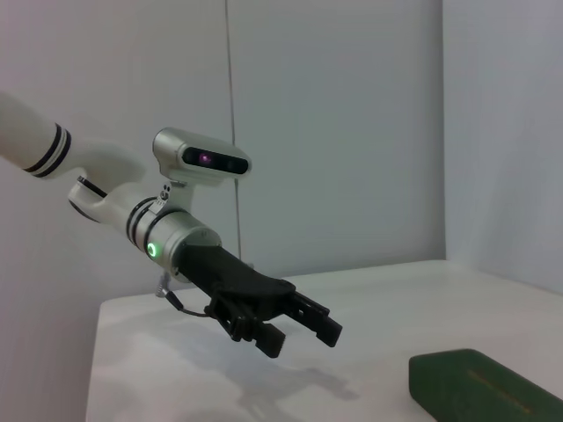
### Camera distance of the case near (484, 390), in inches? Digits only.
15.2

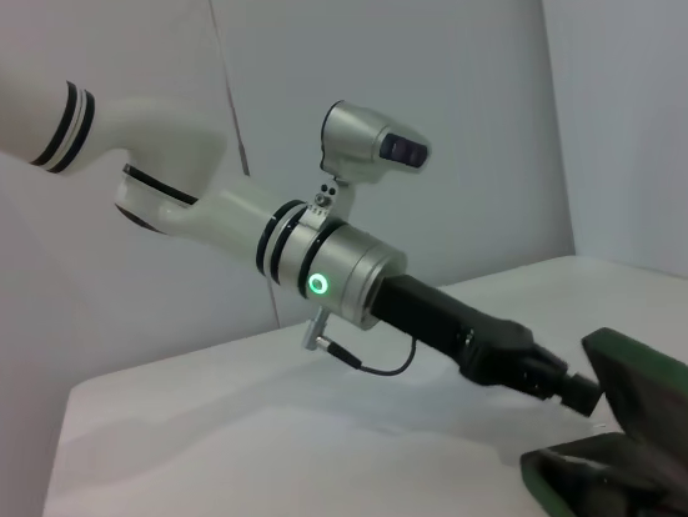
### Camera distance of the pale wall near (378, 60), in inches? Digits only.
32.7

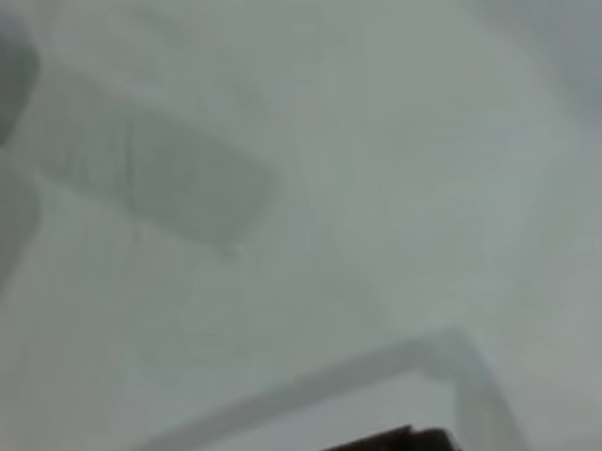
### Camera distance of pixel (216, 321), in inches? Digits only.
9.7

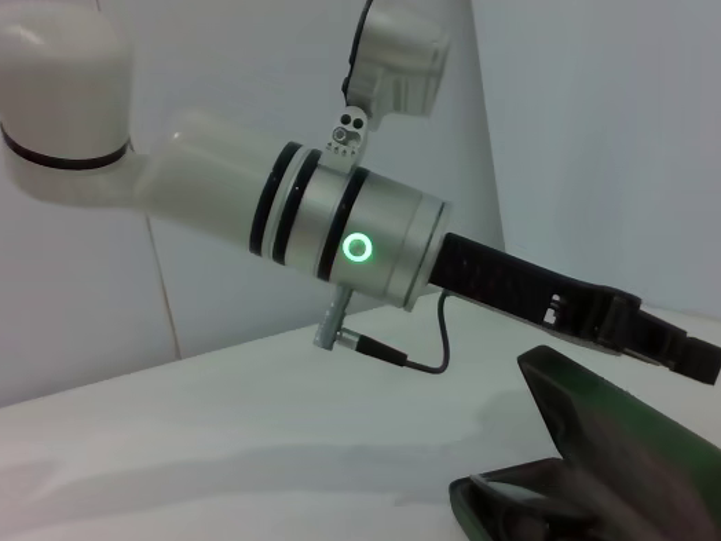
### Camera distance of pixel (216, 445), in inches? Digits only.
23.3

